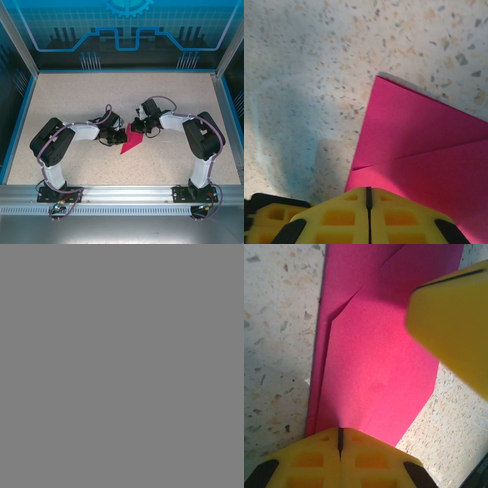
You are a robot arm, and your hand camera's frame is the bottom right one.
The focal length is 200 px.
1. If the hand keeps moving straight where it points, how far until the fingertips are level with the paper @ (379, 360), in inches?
About 0.8 in, forward only.
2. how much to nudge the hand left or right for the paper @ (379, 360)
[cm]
1.8 cm right.
